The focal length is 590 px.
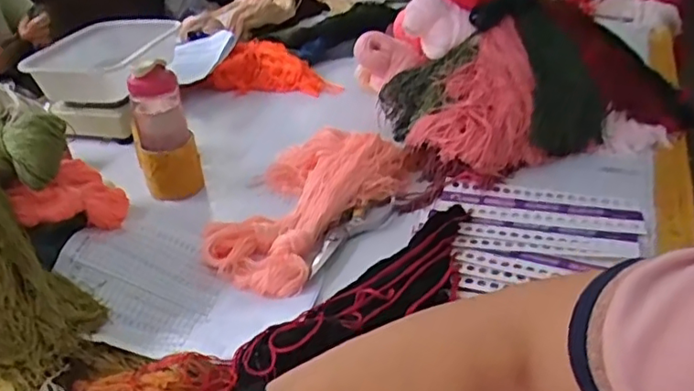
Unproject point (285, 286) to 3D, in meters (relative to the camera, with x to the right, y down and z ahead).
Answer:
(-0.069, 0.102, 0.654)

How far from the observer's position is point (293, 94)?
4.118 feet

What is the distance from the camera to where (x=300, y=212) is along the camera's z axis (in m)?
0.775

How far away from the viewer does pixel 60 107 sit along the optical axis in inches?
41.01

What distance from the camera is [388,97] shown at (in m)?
1.017

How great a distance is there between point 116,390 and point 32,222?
23.1cm

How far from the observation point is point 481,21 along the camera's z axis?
0.962 m

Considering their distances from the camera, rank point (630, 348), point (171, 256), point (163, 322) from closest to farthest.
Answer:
point (630, 348)
point (163, 322)
point (171, 256)

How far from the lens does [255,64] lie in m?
1.301

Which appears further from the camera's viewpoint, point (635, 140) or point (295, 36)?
point (295, 36)

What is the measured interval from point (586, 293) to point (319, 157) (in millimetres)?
609

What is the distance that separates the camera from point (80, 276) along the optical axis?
2.065ft

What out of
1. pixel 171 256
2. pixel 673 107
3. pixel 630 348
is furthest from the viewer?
pixel 673 107

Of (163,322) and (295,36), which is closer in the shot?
(163,322)

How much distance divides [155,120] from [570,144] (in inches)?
24.51

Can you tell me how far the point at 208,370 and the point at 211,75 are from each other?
2.745 feet

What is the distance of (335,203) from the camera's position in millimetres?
779

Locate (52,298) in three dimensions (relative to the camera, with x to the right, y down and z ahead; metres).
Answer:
(-0.306, 0.106, 0.586)

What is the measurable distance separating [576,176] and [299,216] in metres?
0.394

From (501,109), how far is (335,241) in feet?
1.121

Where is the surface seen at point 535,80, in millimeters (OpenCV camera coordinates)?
(287, -176, 930)

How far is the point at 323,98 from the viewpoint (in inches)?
48.79

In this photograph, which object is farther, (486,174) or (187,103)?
(187,103)
